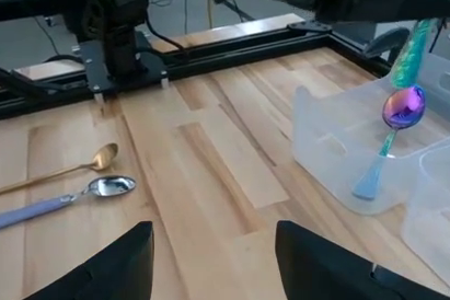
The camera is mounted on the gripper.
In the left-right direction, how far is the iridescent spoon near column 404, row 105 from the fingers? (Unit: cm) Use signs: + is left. -23.8
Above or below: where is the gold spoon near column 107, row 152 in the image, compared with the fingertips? above
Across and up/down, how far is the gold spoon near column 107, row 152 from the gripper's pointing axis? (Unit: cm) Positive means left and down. [10.6, 7.1]
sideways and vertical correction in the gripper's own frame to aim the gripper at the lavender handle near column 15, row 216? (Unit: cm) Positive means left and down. [19.2, 11.8]
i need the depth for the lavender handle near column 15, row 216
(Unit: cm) 37.5
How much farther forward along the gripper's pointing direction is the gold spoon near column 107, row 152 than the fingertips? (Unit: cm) 31.3
